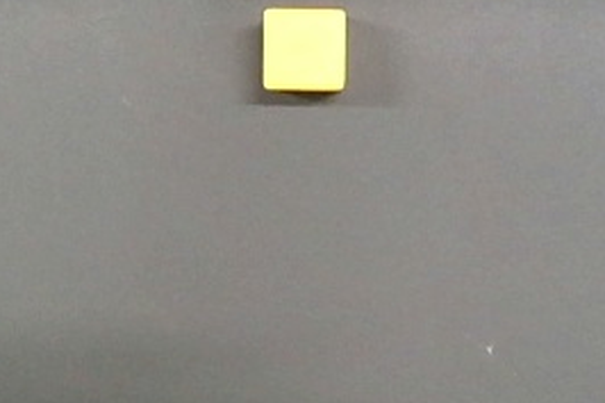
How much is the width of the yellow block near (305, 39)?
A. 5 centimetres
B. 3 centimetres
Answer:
A.
